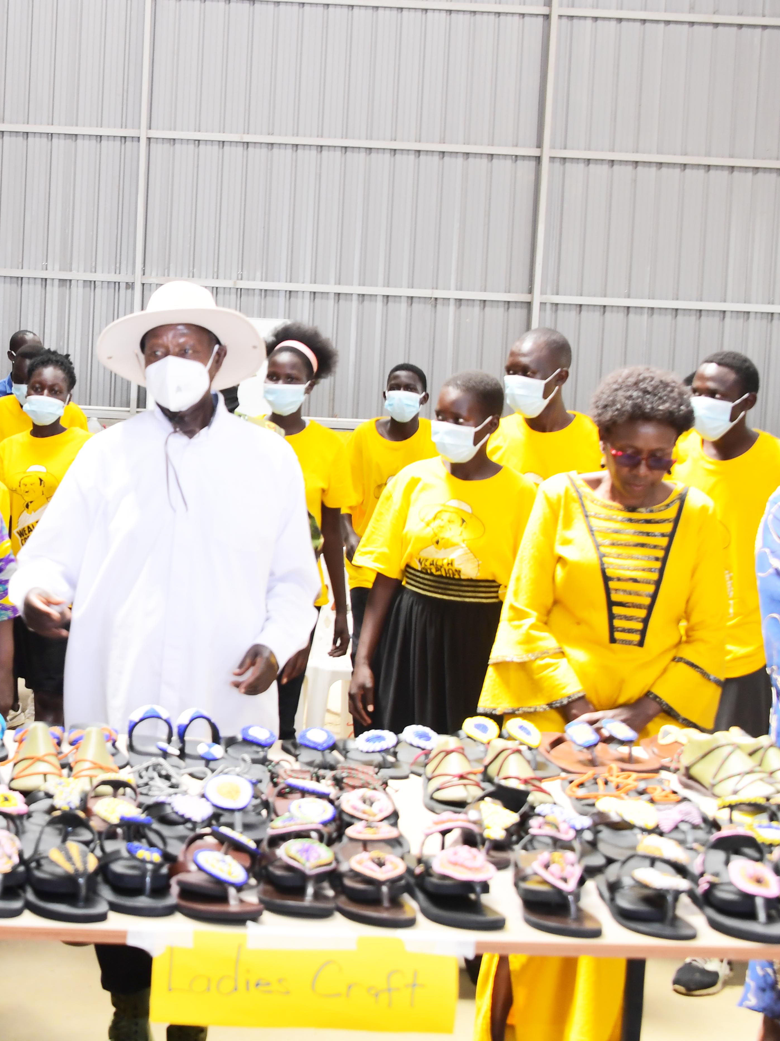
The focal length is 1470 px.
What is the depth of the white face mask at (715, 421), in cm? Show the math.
Endpoints: (710, 397), (710, 441)
Actual span ~ 11.3 cm
Span in the image = 441 - 397 = 44 px
Distance from the camera = focal length * actual span / span in the image = 1470 * 11.3 / 44 = 377.5 cm
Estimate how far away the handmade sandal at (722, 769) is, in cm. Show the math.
Endpoints: (702, 736), (761, 798)
Actual span ~ 17.6 cm
Span in the image = sqrt((761 - 702)**2 + (798 - 736)**2) = 86 px
Distance from the camera = focal length * actual span / span in the image = 1470 * 17.6 / 86 = 300.8 cm
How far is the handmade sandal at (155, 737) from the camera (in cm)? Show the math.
Endpoints: (141, 706), (141, 762)
Actual span ~ 11.5 cm
Span in the image = 762 - 706 = 56 px
Distance from the camera = focal length * actual span / span in the image = 1470 * 11.5 / 56 = 301.9 cm
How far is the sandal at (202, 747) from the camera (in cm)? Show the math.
Endpoints: (199, 708), (199, 759)
Actual span ~ 10.2 cm
Span in the image = 759 - 708 = 51 px
Distance from the camera = focal length * actual span / span in the image = 1470 * 10.2 / 51 = 294.0 cm
